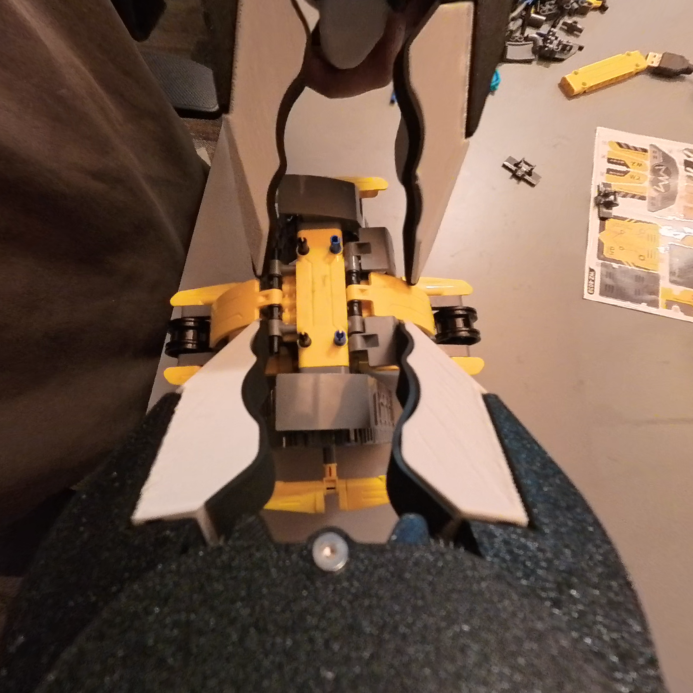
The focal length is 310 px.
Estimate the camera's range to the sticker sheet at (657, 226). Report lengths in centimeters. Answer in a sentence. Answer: I'd estimate 30.8 cm.
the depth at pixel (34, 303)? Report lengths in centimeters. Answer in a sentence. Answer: That's 17.9 cm.
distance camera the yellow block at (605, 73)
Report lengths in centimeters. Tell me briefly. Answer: About 34.1 cm from the camera.
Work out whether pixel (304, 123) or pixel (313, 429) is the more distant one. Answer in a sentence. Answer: Pixel (304, 123) is more distant.
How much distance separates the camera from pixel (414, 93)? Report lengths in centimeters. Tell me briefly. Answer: Somewhere near 12.4 cm.
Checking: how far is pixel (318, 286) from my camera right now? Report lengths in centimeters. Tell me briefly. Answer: Depth: 15.2 cm.
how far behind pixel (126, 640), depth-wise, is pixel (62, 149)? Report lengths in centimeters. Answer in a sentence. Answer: I'd say 13.6 cm.
